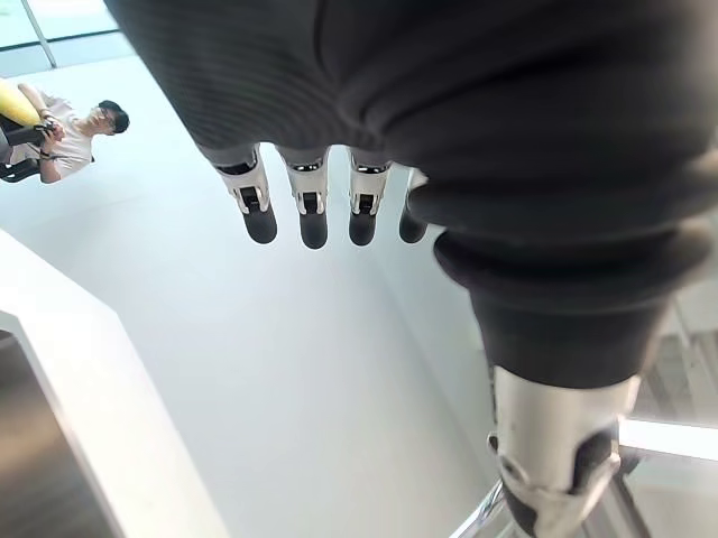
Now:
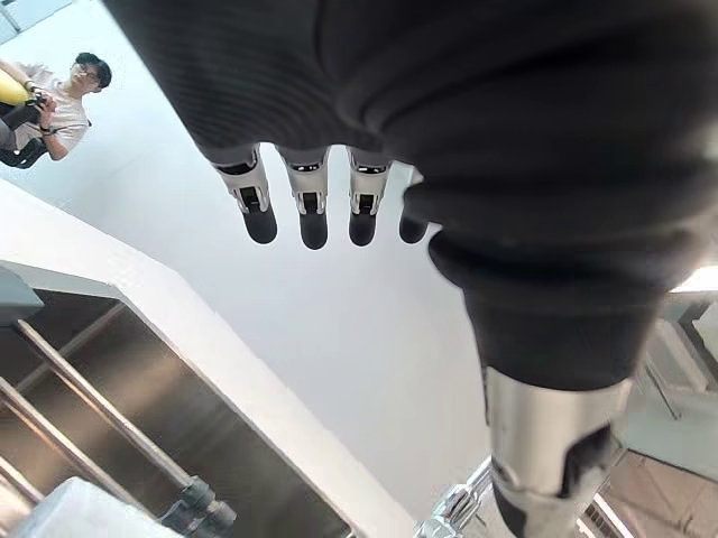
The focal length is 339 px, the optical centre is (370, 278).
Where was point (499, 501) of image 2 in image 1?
on the gripper
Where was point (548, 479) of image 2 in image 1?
on the gripper
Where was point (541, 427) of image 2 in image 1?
on the gripper
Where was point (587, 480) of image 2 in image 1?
on the gripper
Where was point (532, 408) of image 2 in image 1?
on the gripper
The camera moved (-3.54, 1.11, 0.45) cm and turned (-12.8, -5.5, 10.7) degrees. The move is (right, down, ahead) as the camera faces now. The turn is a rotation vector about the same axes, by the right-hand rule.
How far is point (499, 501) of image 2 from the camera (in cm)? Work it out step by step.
Match in image 1: it moves with the camera, so can't triangulate
Depth by eye ≈ 8.3 cm
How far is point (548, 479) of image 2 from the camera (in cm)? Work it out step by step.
Match in image 1: it moves with the camera, so can't triangulate
Depth by eye ≈ 6.9 cm
